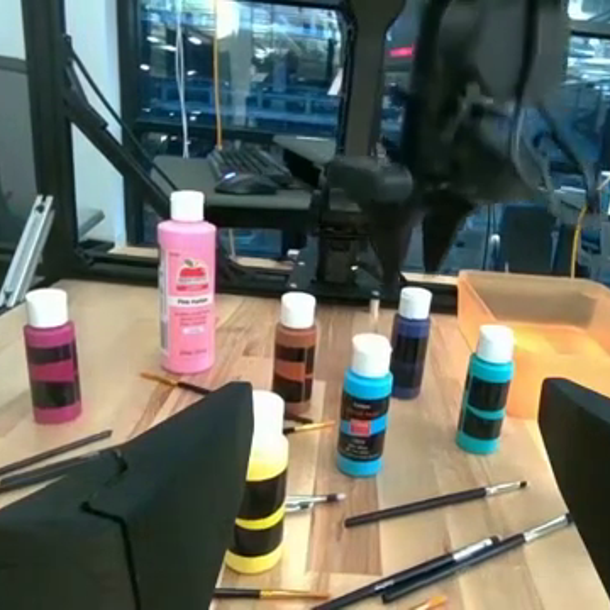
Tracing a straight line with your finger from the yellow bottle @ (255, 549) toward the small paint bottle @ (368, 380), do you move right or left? right
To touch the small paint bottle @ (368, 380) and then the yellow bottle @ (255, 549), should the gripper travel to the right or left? left
